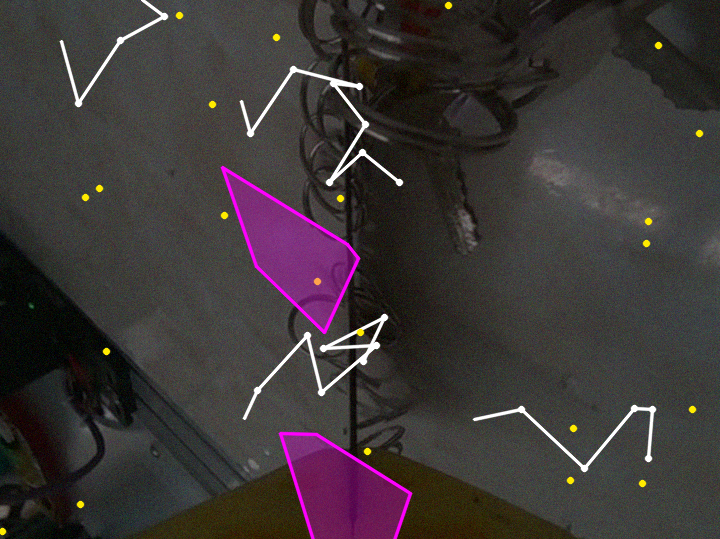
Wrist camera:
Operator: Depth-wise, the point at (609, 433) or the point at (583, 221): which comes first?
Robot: The point at (583, 221)
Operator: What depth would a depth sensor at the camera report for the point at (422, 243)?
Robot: Around 17.8 cm
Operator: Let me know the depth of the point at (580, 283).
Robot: Around 14.8 cm
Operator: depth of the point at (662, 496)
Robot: Around 16.0 cm
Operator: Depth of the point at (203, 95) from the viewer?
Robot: Around 21.8 cm
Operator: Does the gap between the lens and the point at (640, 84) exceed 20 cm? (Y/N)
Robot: N
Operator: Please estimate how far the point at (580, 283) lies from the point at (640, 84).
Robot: Around 4.8 cm
